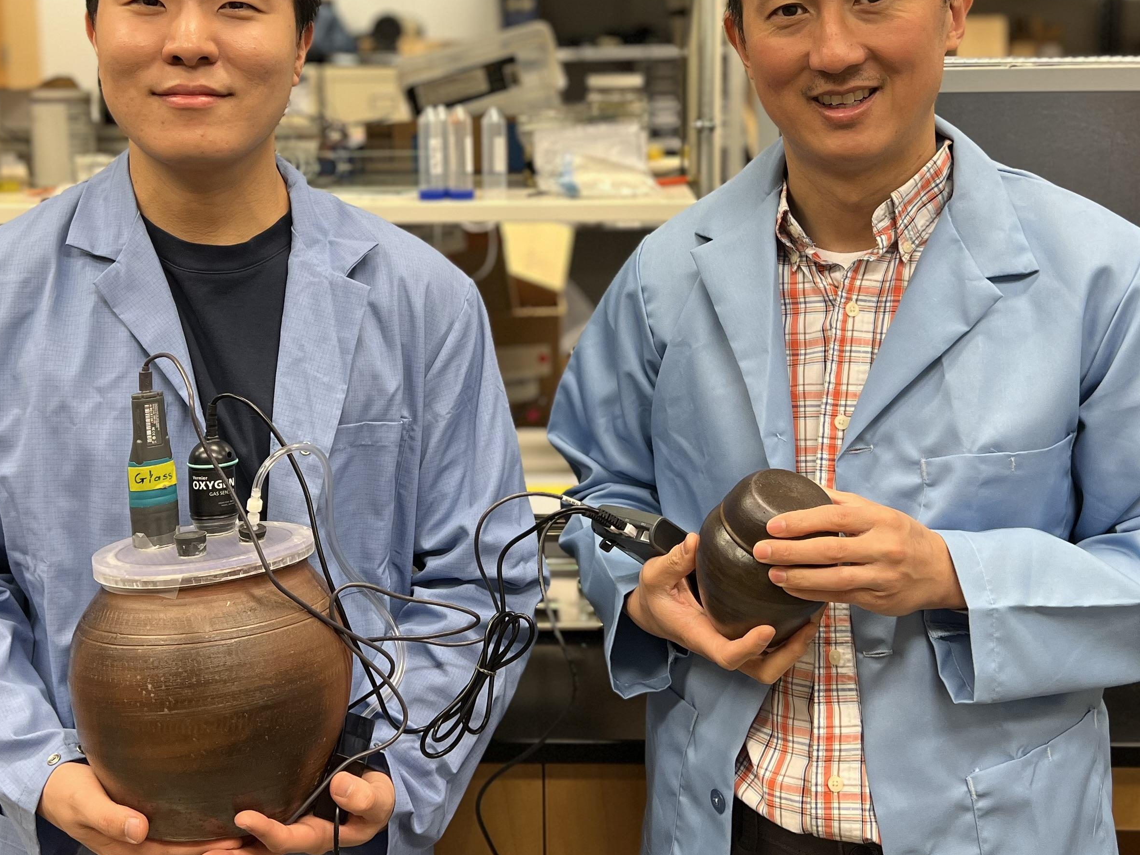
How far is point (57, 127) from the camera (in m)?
2.029
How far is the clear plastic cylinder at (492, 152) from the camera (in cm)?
197.2
